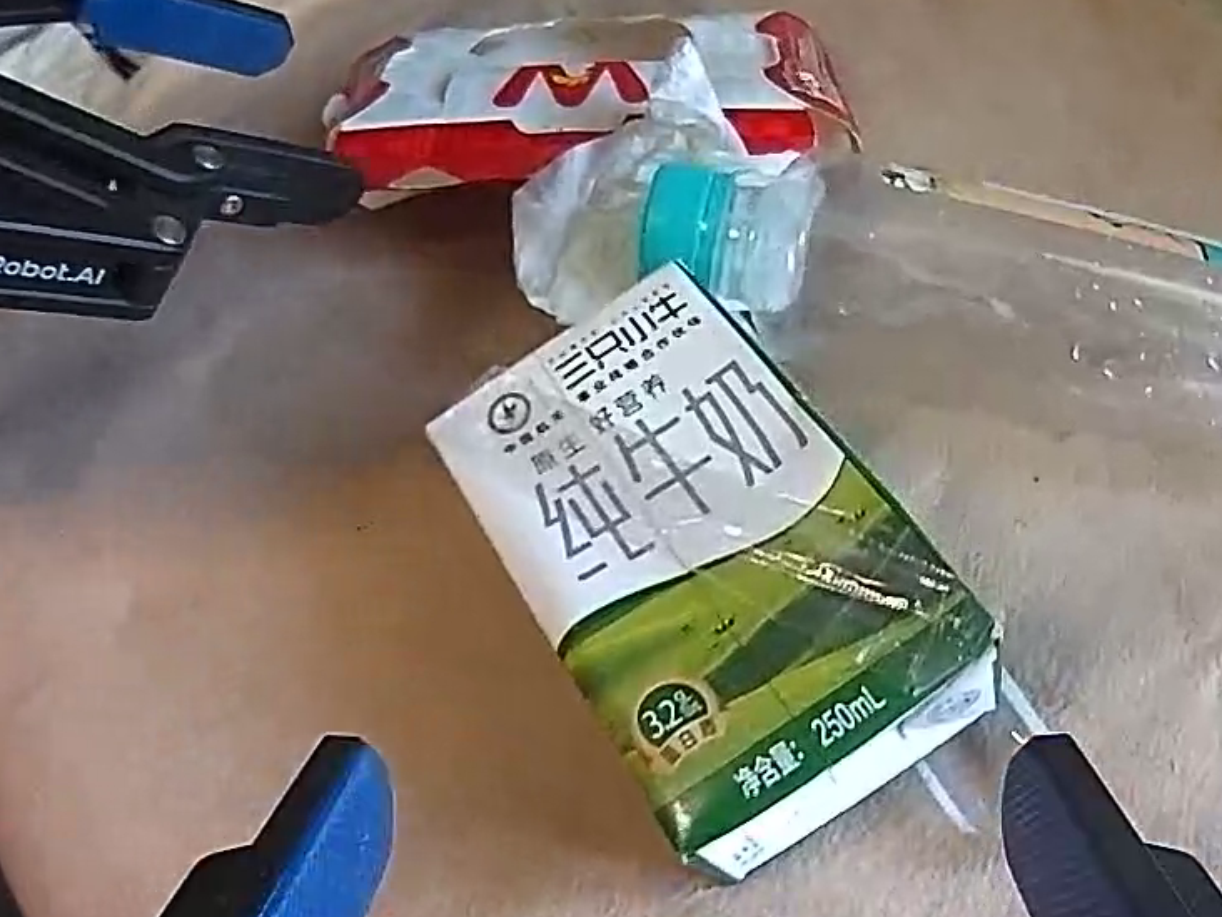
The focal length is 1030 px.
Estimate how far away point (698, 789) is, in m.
0.157
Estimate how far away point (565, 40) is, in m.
0.296
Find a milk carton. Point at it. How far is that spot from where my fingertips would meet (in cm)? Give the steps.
Where the fingertips would meet: pixel (708, 763), depth ≈ 12.9 cm
Milk carton: pixel (720, 540), depth ≈ 18.0 cm
Forward = object depth - fingertip depth = 18.0 - 12.9 = 5.1 cm
Right of the fingertips ≈ 0.2 cm
Down from the fingertips ≈ -2.6 cm
Distance = sqrt(forward^2 + right^2 + down^2) = sqrt(5.1^2 + 0.2^2 + (-2.6)^2) = 5.7 cm
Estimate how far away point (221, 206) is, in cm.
18.5
